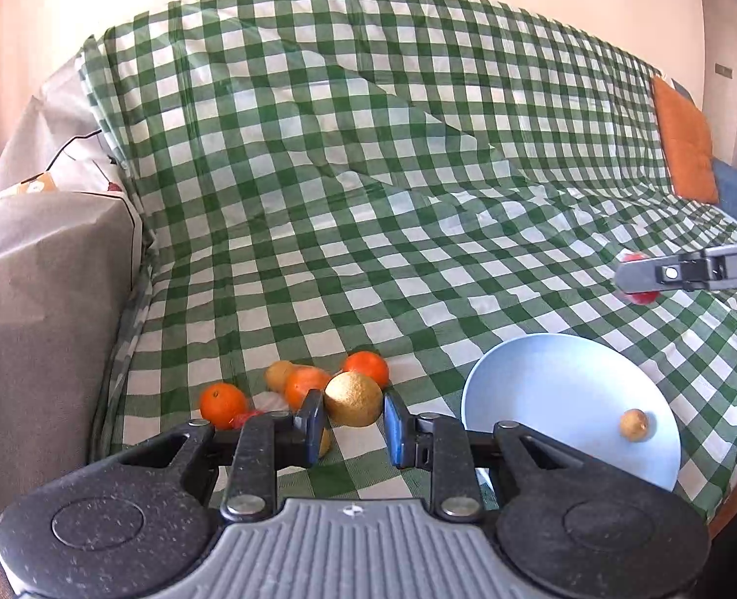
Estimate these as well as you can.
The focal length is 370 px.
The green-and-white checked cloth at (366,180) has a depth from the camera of 533 millimeters.
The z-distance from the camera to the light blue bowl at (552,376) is 296 millimeters.
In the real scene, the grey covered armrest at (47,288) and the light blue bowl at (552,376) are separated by 426 millimeters, point to point.
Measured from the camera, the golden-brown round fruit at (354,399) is 143 millimeters away.
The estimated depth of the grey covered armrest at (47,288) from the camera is 193 millimeters.
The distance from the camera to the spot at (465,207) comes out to 549 millimeters.
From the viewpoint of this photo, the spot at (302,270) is 449 millimeters away.
